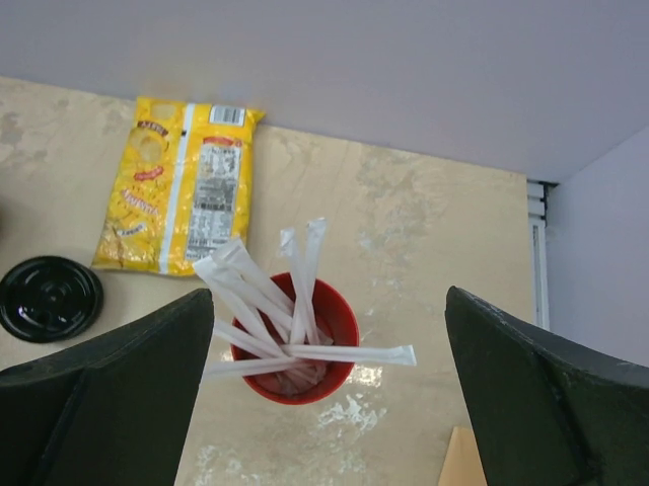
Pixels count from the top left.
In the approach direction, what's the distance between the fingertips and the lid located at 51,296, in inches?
5.8
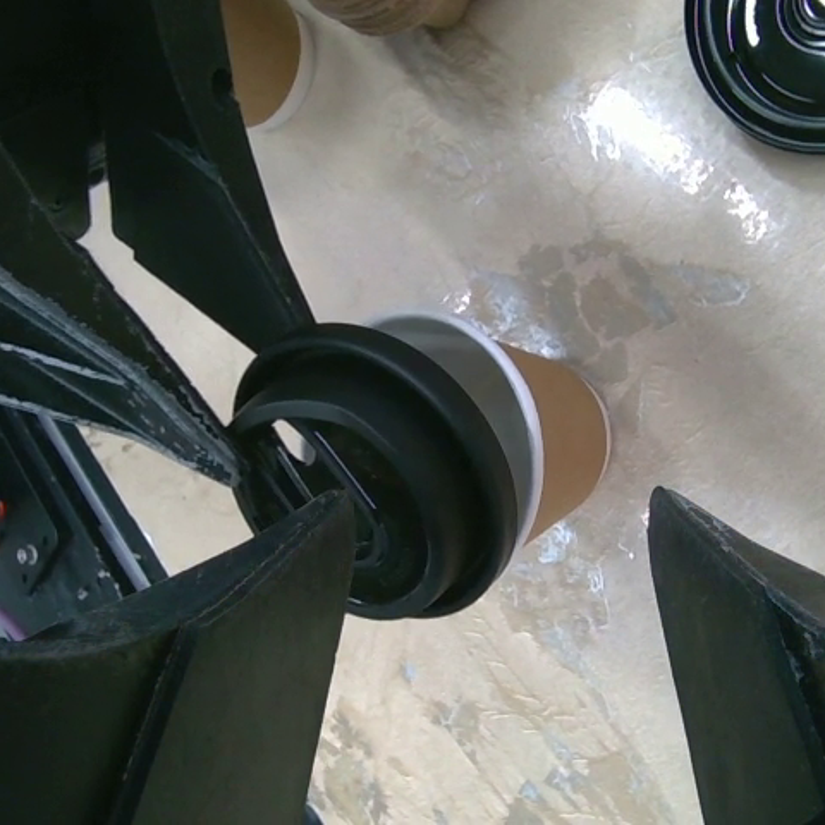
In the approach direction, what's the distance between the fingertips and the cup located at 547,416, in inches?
1.7
